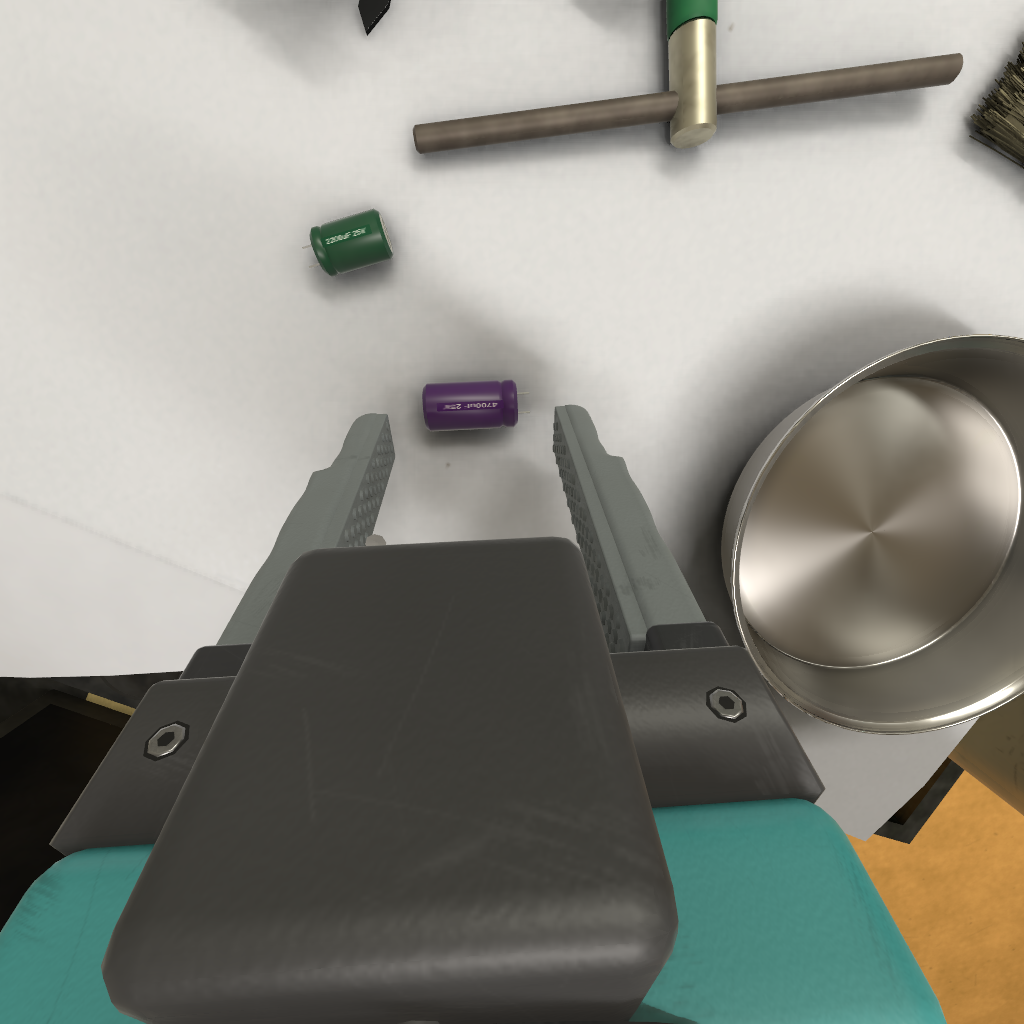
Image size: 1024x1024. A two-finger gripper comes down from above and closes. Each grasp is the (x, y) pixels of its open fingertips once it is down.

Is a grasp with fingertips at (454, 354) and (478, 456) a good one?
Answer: Yes

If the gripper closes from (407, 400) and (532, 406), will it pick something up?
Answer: Yes

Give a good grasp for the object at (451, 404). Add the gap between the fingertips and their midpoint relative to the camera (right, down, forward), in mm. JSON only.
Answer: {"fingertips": [[468, 351], [472, 455]], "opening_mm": 40, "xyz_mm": [-16, -42, 188]}

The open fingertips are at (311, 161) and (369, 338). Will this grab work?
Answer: Yes

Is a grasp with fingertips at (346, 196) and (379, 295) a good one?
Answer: Yes

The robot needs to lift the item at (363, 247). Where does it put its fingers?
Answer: [[338, 192], [374, 303]]

